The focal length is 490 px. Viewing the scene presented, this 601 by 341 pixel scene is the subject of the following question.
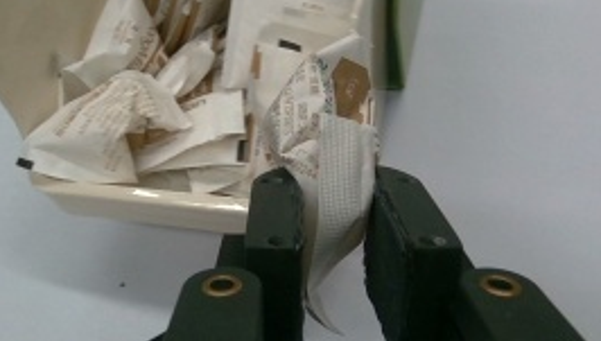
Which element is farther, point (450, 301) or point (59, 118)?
point (59, 118)

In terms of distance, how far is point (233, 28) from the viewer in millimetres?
207

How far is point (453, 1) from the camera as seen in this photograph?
320 millimetres

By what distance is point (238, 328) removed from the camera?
0.061 metres

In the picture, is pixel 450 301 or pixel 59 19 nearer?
pixel 450 301

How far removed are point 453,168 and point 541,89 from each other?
0.071 metres

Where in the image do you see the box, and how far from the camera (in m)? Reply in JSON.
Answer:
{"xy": [3, 23], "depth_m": 0.178}

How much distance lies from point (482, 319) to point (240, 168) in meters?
0.144

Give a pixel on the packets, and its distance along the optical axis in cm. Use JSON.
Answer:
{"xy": [157, 123], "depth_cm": 19.7}

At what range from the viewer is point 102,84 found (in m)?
0.201

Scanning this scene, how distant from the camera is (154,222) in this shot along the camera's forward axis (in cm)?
18.6

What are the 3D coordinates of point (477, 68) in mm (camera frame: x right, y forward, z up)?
(98, 275, 56)

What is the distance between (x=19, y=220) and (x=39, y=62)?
102mm

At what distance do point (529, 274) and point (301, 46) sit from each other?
12.7cm

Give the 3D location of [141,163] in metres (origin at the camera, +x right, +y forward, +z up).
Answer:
(-0.066, 0.204, 0.003)

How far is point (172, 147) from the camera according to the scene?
201 mm

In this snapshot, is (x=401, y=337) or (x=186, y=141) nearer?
(x=401, y=337)

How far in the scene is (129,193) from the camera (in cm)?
18.0

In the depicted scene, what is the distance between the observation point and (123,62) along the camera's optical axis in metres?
0.217
